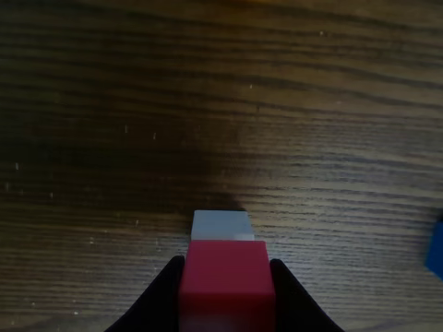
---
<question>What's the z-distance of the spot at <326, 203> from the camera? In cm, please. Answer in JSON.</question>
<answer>{"estimate_cm": 14.8}</answer>
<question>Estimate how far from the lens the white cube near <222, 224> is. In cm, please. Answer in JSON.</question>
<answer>{"estimate_cm": 13.0}</answer>
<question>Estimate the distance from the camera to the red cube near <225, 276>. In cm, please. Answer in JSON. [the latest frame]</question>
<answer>{"estimate_cm": 8.4}</answer>
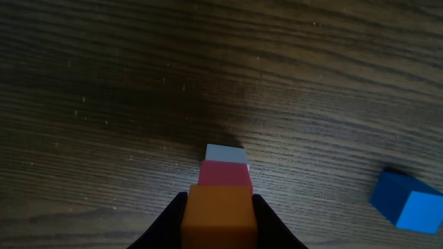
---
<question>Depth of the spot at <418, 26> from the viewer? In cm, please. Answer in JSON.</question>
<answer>{"estimate_cm": 13.4}</answer>
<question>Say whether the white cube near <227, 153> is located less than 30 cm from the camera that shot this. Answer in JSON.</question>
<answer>{"estimate": true}</answer>
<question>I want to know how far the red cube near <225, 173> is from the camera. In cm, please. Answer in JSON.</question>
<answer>{"estimate_cm": 11.3}</answer>
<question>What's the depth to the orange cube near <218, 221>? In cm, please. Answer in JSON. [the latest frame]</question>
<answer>{"estimate_cm": 7.7}</answer>
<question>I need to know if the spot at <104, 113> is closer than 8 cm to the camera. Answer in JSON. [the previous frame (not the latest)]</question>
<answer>{"estimate": false}</answer>
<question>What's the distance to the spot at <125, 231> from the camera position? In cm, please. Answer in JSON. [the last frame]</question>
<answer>{"estimate_cm": 16.9}</answer>
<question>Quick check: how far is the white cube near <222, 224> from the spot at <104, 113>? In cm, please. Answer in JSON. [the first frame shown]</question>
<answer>{"estimate_cm": 7.3}</answer>
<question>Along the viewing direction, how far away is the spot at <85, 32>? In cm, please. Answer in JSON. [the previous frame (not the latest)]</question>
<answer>{"estimate_cm": 12.9}</answer>
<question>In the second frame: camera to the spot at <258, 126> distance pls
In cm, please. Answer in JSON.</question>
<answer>{"estimate_cm": 14.9}</answer>
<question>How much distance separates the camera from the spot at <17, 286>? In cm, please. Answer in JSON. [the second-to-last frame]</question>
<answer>{"estimate_cm": 15.1}</answer>
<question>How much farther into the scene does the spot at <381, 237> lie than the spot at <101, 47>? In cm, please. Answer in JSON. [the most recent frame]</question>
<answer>{"estimate_cm": 3.2}</answer>
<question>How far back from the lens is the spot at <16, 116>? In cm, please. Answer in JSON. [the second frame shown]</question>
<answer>{"estimate_cm": 14.8}</answer>
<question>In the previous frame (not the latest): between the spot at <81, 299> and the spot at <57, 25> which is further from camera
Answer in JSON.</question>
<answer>{"estimate": "spot at <81, 299>"}</answer>
